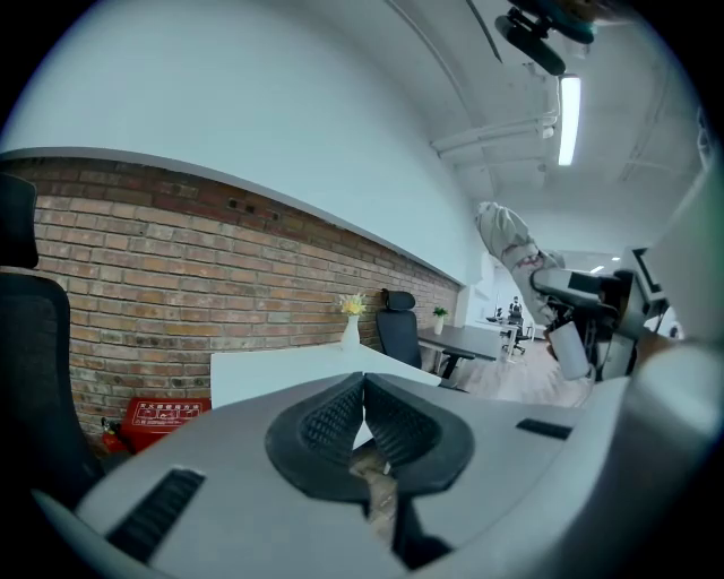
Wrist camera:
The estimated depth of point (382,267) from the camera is 1.29 m.
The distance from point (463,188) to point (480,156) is 0.72 m.
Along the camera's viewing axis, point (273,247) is 0.73 m out.
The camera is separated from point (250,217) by 0.64 m.
